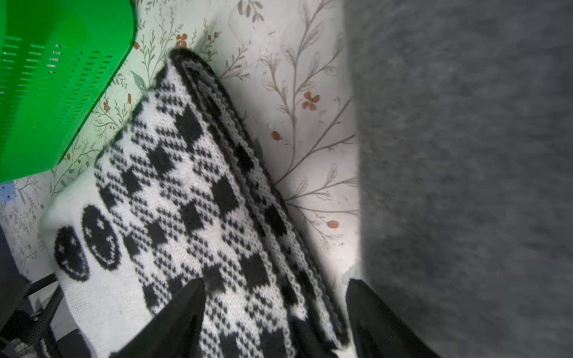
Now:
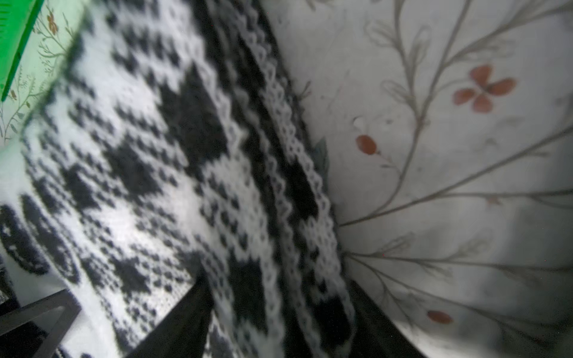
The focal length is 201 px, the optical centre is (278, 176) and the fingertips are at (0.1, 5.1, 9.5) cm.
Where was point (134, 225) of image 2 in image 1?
[159, 193]
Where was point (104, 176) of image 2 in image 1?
[146, 167]
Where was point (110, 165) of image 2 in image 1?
[149, 160]
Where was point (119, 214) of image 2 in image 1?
[152, 189]
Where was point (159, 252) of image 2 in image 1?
[171, 210]
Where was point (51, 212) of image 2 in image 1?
[109, 208]
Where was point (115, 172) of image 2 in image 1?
[152, 163]
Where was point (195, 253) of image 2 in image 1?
[190, 202]
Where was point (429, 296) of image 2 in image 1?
[324, 212]
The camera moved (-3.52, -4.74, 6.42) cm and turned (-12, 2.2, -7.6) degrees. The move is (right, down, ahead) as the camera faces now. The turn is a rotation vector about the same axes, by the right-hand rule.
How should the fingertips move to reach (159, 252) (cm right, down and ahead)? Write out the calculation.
In image 1: (171, 210)
Lens distortion: small
Corrected for the turn = (171, 210) rotated by (12, -2.2, 7.6) degrees = (161, 153)
Shift in y = 153 - 252 = -99 px
Pixels from centre = 153 - 176 = -23 px
Depth = (focal length * move down - pixels from centre * move ahead) / shift = (201 * (-4.74) - (-23) * 6.42) / (-99) = (-952.74 - (-147.66)) / (-99) = -805.08 / (-99) = 8.1 cm
Right of the camera: about -4.8 cm
Down from the camera: about 2.9 cm
Offset = (right, down, depth) - fingertips = (-4.8, 2.9, 8.1) - (0.1, 5.1, 9.5) = (-4.9, -2.2, -1.4) cm
Between the fingers? no
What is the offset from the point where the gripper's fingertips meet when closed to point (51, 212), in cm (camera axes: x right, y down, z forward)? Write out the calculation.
In image 1: (109, 208)
Lens distortion: small
Corrected for the turn = (109, 208) rotated by (12, -2.2, 7.6) degrees = (95, 142)
Shift in y = 142 - 212 = -70 px
Pixels from centre = 142 - 176 = -34 px
Depth = (focal length * move down - pixels from centre * move ahead) / shift = (201 * (-4.74) - (-34) * 6.42) / (-70) = (-952.74 - (-218.28)) / (-70) = -734.46 / (-70) = 10.5 cm
Right of the camera = (x - centre x) * depth / focal length = (51 - 278) * 10.5 / 201 = -11.9 cm
Down from the camera = (y - centre y) * depth / focal length = (212 - 176) * 10.5 / 201 = 1.9 cm
Offset = (right, down, depth) - fingertips = (-11.9, 1.9, 10.5) - (0.1, 5.1, 9.5) = (-12.0, -3.2, 1.0) cm
Between the fingers? no
